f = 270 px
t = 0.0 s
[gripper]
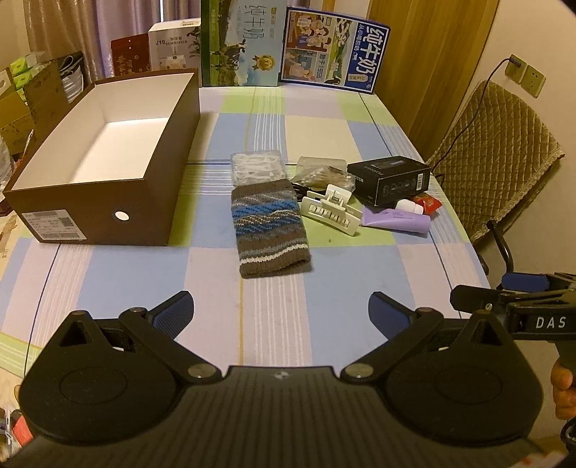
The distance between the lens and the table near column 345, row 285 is 31.9 centimeters.
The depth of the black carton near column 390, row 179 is 36.0 centimeters.
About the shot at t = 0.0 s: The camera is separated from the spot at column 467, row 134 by 74.6 centimeters.
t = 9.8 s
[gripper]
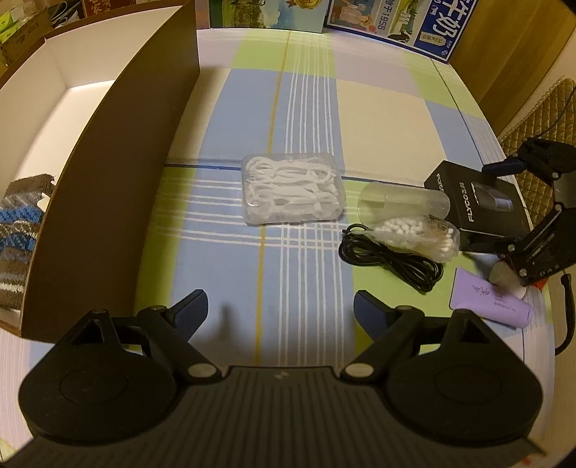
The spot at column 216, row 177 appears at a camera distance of 23.9 centimeters.
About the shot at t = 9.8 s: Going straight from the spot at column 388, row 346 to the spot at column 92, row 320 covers 9.8 centimeters.
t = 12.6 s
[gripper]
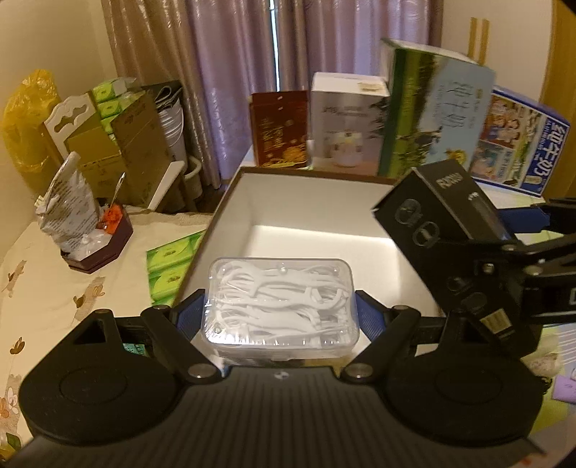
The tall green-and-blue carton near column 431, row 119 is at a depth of 39.1 centimeters.
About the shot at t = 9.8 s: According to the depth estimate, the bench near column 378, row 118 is 29.6 centimeters from the camera.
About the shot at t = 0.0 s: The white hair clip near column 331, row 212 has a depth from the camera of 36.0 centimeters.
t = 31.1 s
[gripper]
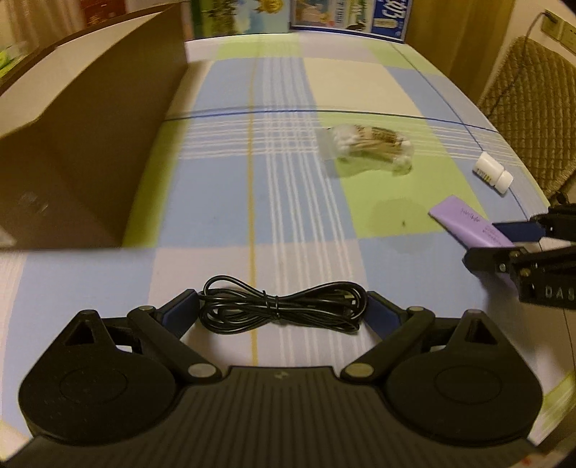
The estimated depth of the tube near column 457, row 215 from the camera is 18.6 centimeters.
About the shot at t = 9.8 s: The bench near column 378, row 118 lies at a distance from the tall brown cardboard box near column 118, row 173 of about 28.7 centimeters.
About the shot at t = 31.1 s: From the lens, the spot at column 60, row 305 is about 14.2 centimeters away.
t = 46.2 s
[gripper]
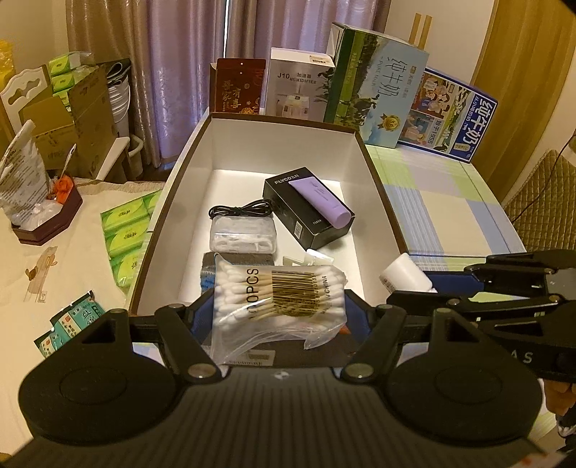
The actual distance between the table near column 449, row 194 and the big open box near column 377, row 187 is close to 33.6 centimeters.
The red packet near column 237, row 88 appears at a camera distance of 50.0 centimeters.
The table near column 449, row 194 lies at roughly 52.3 centimeters from the camera.
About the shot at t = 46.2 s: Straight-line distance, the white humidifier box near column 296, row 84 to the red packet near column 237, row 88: 12.3 centimeters.
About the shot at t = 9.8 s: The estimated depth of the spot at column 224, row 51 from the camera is 33.2 centimeters.
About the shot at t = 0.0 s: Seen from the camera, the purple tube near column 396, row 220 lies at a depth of 37.3 centimeters.
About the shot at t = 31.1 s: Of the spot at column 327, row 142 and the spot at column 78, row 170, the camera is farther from the spot at column 327, row 142.
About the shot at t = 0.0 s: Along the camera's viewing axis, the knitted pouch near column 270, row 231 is 33.6 centimeters out.
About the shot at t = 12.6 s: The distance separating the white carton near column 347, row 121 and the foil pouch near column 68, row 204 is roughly 90.8 centimeters.
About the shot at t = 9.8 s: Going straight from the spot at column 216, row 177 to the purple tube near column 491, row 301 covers 28.9 centimeters.
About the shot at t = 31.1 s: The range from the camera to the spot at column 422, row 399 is 4.5 centimeters.
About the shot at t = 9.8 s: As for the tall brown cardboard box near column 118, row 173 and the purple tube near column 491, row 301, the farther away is the purple tube.
